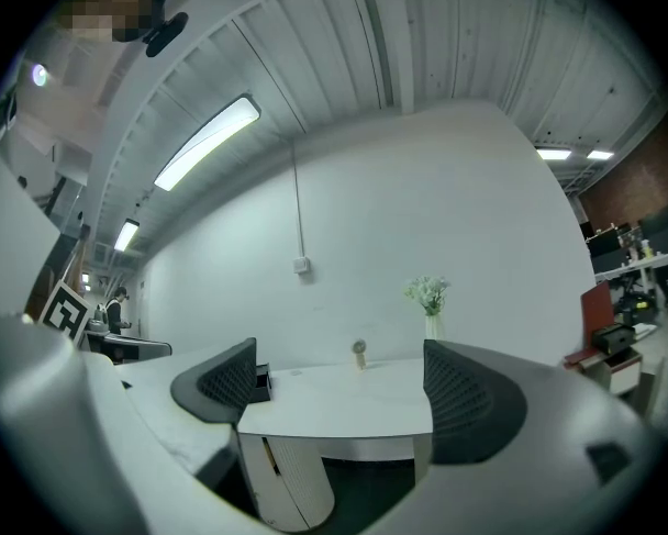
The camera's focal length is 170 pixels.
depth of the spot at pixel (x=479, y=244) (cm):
71.7
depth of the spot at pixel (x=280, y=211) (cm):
117.0
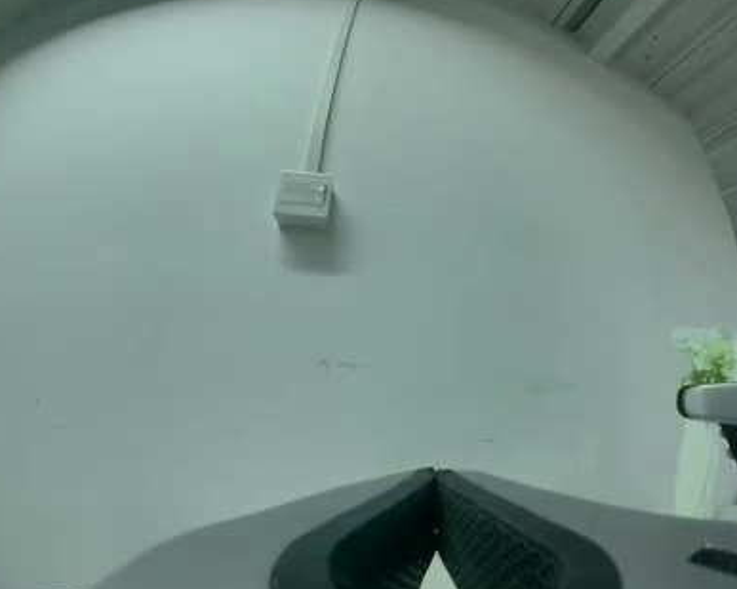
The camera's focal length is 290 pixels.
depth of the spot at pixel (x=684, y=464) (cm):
22.5
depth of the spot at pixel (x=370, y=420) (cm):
42.6
